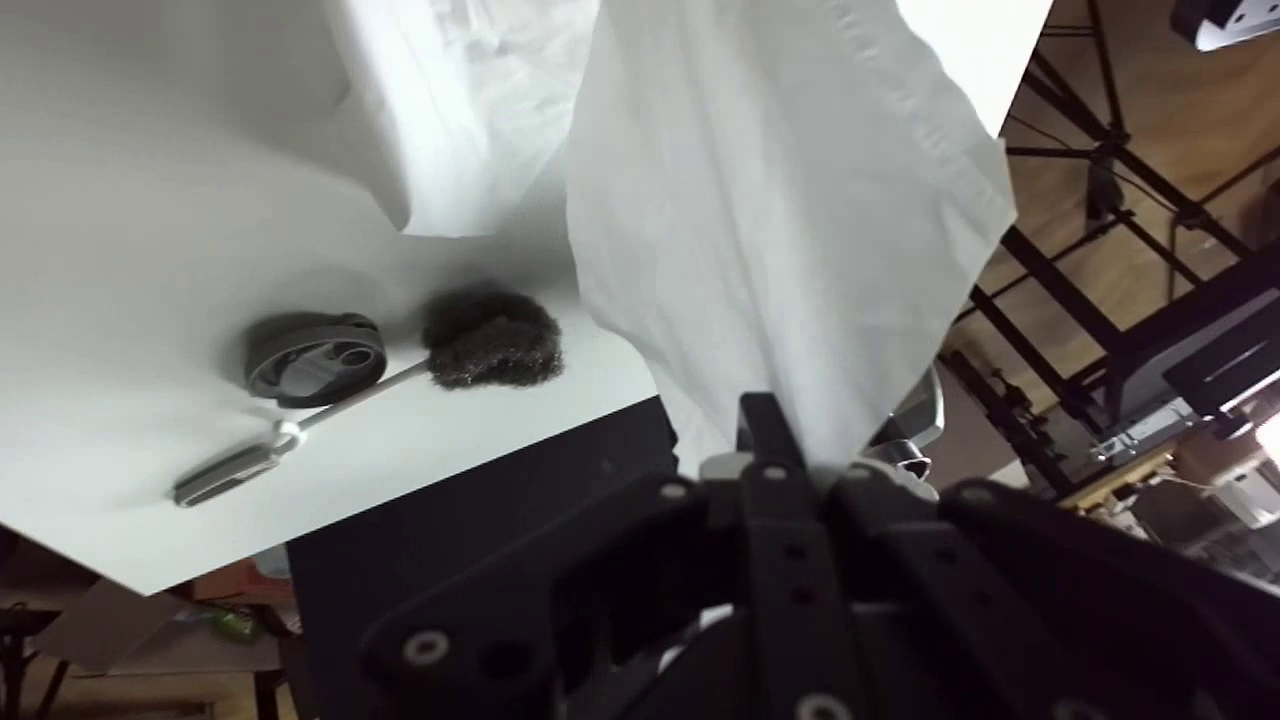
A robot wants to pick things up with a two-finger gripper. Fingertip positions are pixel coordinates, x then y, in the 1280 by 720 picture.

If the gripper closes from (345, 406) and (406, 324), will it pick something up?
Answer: No

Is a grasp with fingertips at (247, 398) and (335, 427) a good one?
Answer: Yes

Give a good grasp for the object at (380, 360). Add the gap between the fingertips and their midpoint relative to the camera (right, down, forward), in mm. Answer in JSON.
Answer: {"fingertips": [[254, 409], [315, 432]], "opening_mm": 54, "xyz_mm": [-258, 42, 532]}

